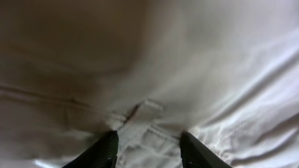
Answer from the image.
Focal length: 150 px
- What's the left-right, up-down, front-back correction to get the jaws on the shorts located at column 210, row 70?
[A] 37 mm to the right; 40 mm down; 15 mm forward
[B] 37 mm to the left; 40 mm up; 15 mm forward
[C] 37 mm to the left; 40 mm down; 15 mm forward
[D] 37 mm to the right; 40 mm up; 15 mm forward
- [D] 37 mm to the right; 40 mm up; 15 mm forward
